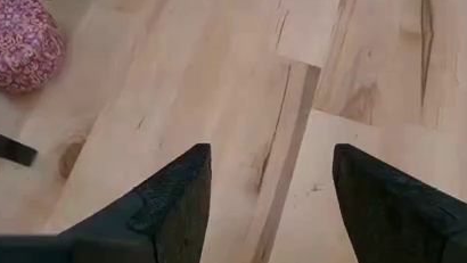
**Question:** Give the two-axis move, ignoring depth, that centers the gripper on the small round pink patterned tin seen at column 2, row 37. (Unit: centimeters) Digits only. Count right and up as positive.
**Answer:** -15.3, 1.5

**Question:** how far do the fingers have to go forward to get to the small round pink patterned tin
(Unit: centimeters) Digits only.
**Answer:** 12.0

